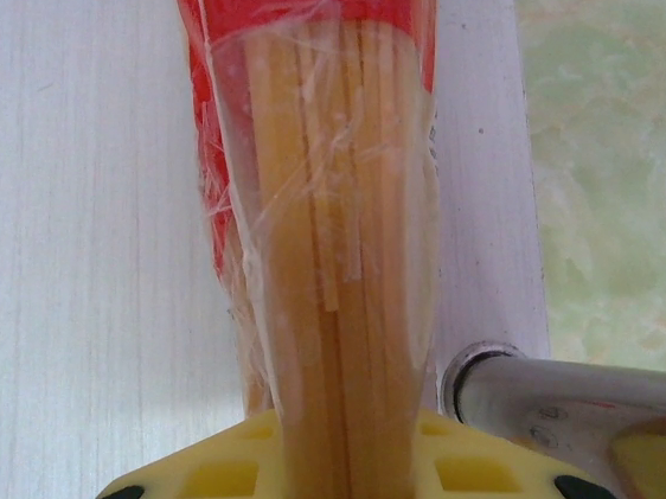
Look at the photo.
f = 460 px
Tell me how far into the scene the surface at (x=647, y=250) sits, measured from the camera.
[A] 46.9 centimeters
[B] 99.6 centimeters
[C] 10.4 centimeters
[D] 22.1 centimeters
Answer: [D] 22.1 centimeters
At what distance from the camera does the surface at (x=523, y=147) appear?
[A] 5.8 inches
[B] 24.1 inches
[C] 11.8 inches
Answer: [A] 5.8 inches
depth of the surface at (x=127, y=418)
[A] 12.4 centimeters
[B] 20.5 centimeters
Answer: [A] 12.4 centimeters
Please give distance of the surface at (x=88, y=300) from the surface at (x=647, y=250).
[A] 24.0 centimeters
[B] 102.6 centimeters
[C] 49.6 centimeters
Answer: [A] 24.0 centimeters
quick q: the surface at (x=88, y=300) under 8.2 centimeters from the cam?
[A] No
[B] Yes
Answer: [A] No
